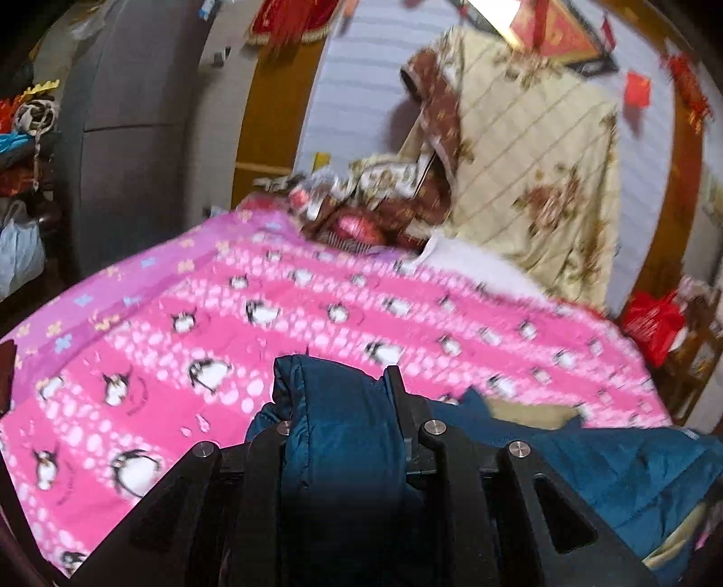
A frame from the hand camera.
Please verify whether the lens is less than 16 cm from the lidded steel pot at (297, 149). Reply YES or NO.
lidded steel pot not visible

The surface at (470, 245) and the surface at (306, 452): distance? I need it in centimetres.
76.1 cm

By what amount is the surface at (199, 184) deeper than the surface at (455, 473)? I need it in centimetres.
117.3 cm

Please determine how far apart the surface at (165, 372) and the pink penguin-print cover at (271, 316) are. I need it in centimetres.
17.4 cm

